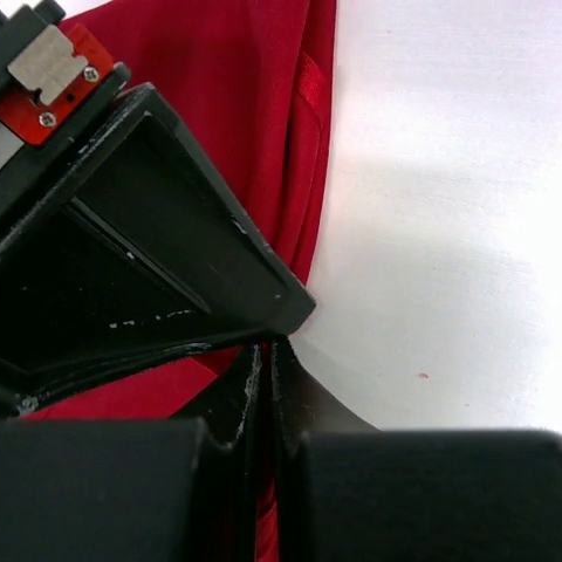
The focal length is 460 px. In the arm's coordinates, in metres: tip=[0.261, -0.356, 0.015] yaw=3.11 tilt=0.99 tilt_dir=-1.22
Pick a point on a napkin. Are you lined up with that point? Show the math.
Napkin: at (240, 94)
Where the gripper would land if lowered vertically: (264, 340)
Gap right in the picture: about -0.008 m
Gap up in the picture: about 0.082 m
Picture right, in the arm's axes = (cos(yaw), sin(yaw)) = (cos(3.11), sin(3.11)) = (-1.000, 0.032)
Picture up, in the arm's axes = (-sin(yaw), cos(yaw)) = (-0.032, -1.000)
Move = gap right * picture right + gap up * picture up = -0.008 * (-1.000, 0.032) + 0.082 * (-0.032, -1.000) = (0.005, -0.082) m
Target = tip + move = (0.261, -0.356) + (0.005, -0.082) = (0.266, -0.438) m
Distance to move = sqrt(0.005^2 + (-0.082)^2) = 0.082 m
Lined up (within 0.02 m)? 0.082 >= 0.02, so no
